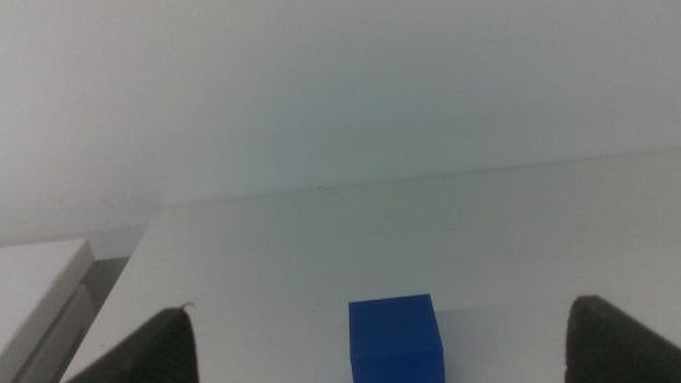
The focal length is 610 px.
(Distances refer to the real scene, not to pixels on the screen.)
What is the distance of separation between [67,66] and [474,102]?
400mm

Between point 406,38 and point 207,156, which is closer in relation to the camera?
point 406,38

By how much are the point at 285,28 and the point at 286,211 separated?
0.18m

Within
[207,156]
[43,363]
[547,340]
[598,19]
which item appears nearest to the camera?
[547,340]

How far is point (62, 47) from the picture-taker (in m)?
0.59

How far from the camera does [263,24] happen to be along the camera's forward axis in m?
0.58

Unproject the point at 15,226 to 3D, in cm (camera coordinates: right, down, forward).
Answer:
(-35.1, 3.8, 67.9)

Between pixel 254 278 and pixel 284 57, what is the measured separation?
222 mm

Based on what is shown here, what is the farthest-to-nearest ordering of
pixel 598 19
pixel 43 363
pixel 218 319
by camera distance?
pixel 598 19 > pixel 43 363 > pixel 218 319

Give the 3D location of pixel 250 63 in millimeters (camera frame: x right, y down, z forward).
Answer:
(-88, -125, 599)

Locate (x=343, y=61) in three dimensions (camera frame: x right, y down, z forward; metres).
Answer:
(0.003, -0.128, 0.596)

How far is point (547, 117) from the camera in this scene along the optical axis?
2.026 ft

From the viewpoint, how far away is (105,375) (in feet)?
0.29

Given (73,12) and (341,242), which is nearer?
(341,242)

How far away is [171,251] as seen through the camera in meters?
0.57

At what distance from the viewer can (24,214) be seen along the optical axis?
26.49 inches

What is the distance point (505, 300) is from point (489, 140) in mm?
239

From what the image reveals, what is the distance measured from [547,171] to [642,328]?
547mm

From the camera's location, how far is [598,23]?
577mm

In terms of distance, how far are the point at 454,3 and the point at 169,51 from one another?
27.6cm

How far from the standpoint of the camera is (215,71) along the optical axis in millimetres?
602

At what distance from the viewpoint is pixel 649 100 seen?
0.61 metres

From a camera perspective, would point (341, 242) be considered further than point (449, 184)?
No
